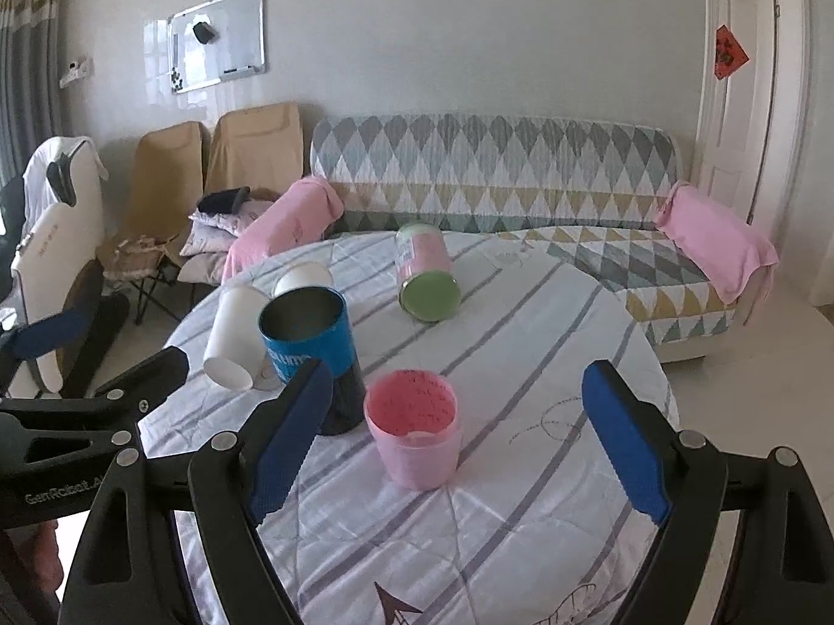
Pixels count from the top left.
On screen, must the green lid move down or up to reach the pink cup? Down
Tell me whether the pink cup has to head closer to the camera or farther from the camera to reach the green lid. Farther
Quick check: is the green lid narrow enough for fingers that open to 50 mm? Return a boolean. False
